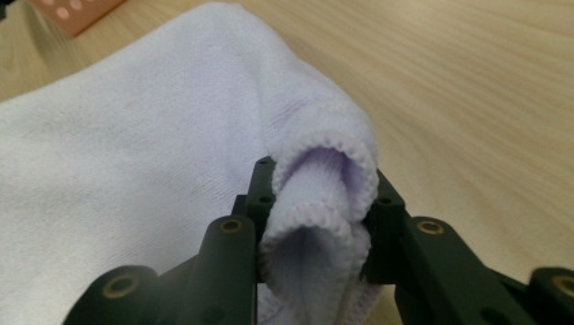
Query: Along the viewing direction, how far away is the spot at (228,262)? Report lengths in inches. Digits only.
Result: 2.3
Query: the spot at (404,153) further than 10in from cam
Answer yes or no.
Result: no
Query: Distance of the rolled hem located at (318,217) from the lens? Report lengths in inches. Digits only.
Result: 2.6
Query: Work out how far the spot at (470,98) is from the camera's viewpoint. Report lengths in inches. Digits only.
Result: 5.8
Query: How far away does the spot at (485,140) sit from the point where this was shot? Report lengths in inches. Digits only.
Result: 5.3
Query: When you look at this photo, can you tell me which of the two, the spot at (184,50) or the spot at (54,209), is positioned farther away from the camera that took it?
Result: spot at (184,50)
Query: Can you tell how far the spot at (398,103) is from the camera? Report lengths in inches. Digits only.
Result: 6.2
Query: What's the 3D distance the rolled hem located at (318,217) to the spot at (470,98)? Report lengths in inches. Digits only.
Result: 4.9
